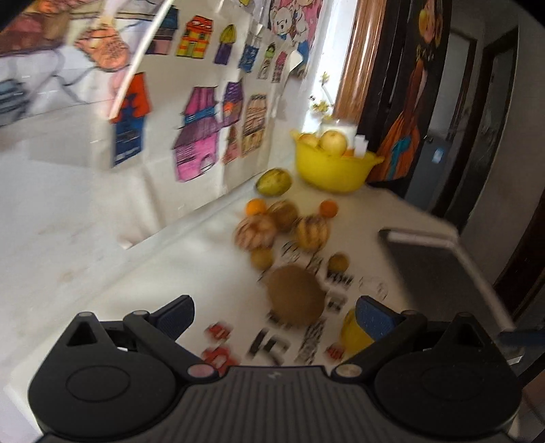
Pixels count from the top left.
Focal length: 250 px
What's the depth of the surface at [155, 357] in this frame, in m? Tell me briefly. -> The z-distance from the camera to the surface at [155, 357] is 0.064 meters.
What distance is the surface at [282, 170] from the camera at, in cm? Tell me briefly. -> The surface at [282, 170] sits 45.6 centimeters from the camera.
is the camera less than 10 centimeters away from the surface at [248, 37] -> no
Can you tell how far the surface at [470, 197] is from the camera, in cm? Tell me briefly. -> In this image, the depth of the surface at [470, 197] is roughly 177.3 centimeters.
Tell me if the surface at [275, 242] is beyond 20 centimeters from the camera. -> yes
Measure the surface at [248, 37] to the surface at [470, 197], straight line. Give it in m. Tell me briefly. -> From the surface at [248, 37] to the surface at [470, 197] it is 2.364 meters.
